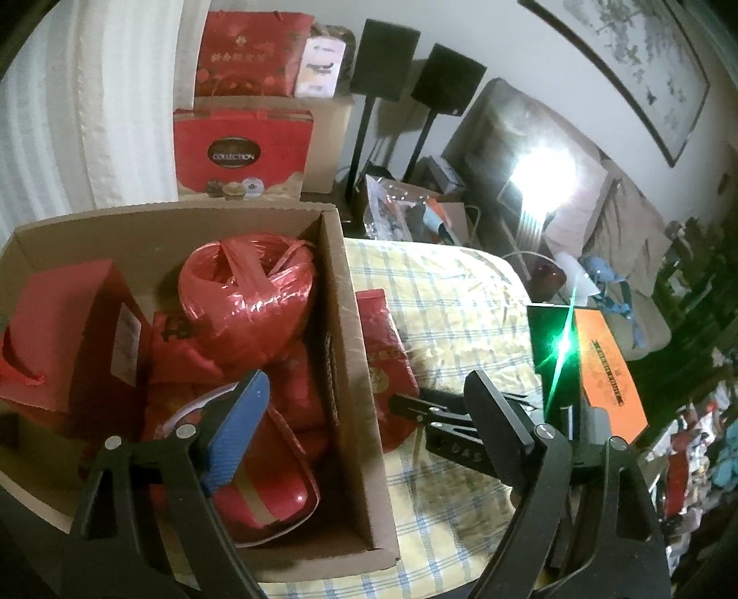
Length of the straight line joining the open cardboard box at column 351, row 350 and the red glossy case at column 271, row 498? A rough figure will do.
0.09 m

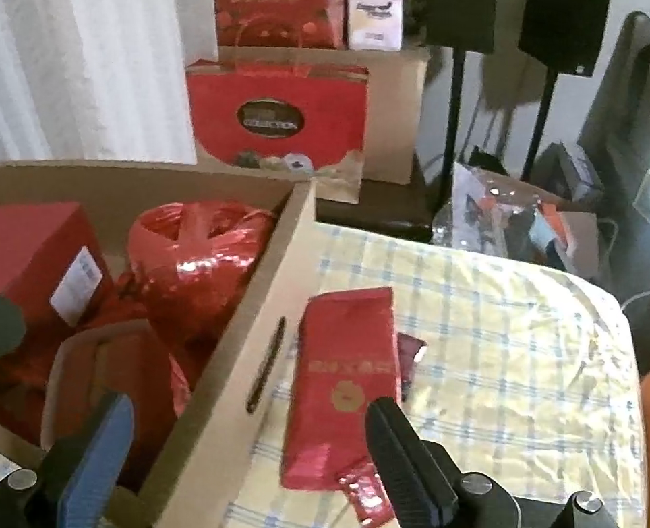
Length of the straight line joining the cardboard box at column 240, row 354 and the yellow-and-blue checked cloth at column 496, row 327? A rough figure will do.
0.25 m

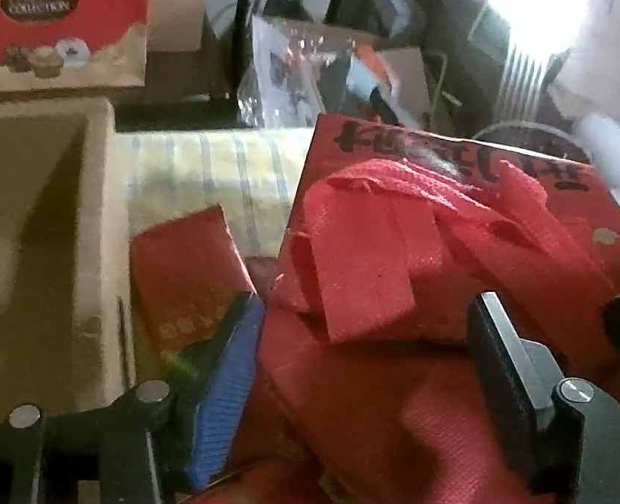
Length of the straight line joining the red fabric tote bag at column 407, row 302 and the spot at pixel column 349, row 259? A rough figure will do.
0.02 m

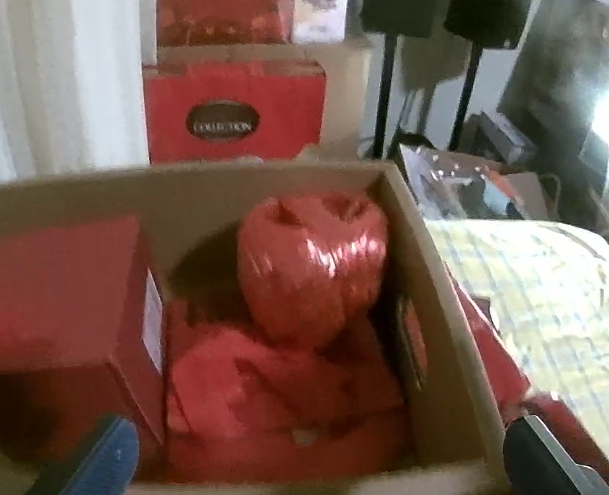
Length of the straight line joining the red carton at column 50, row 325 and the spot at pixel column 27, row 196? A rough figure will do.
0.16 m

